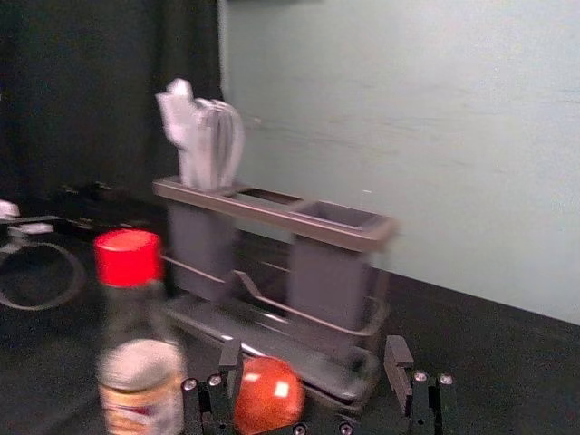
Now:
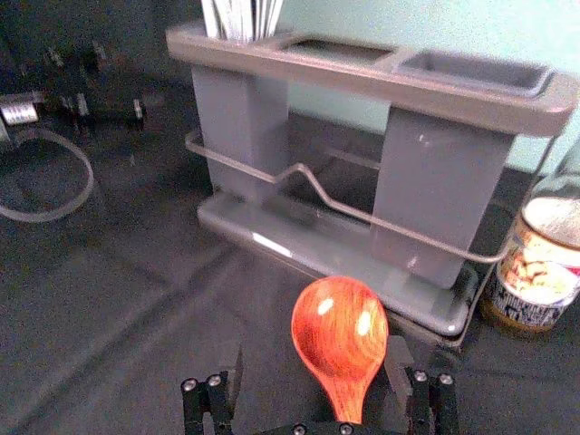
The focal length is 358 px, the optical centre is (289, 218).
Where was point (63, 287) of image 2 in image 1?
[43, 369]
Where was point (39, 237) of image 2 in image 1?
[25, 328]
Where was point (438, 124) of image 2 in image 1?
[320, 246]
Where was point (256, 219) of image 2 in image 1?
[209, 315]
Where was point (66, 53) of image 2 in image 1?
[79, 187]
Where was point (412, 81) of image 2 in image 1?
[301, 220]
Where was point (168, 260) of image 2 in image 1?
hidden
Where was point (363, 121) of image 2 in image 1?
hidden
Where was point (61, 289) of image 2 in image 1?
[40, 370]
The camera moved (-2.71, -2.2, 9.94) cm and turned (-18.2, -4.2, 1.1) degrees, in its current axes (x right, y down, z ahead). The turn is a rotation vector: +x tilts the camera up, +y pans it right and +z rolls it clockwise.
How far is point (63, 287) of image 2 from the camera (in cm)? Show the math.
Match in image 1: (43, 369)
Lens distortion: small
With the camera's turn undone = (43, 369) rotated by (18.2, 4.2, -1.1) degrees = (98, 247)
Disparity in y = 247 - 287 = -40 px
Pixels from centre = 247 - 218 = 29 px
Depth = (focal length * move down - pixels from centre * move ahead) / disparity = (358 * (-2.2) - 29 * 9.94) / (-40) = (-787.6 - 288.26) / (-40) = -1075.86 / (-40) = 26.9 cm
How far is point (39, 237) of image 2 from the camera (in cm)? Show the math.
Match in image 1: (25, 328)
Lens distortion: small
With the camera's turn undone = (25, 328) rotated by (18.2, 4.2, -1.1) degrees = (75, 213)
Disparity in x = 75 - 39 = 36 px
Pixels from centre = 75 - 289 = -214 px
Depth = (focal length * move right - pixels from centre * move ahead) / disparity = (358 * (-2.71) - (-214) * 9.94) / 36 = (-970.18 - (-2127.16)) / 36 = 1156.98 / 36 = 32.1 cm
